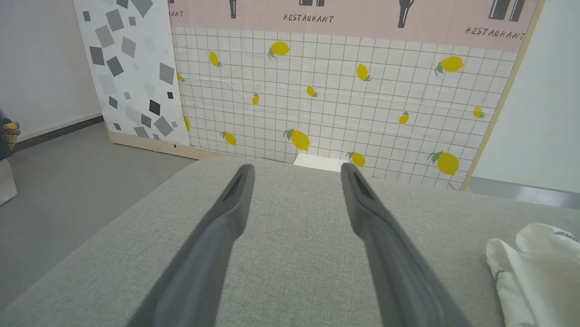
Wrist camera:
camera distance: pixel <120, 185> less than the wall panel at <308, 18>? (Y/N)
N
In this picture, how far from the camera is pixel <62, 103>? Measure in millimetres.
1375 millimetres or so.
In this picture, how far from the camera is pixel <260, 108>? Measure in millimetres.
Close to 979 millimetres.
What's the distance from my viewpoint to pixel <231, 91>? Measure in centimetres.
Close to 97.7 centimetres.
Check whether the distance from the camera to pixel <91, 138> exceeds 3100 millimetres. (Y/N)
N
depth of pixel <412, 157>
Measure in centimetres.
Its depth is about 89.8 centimetres.
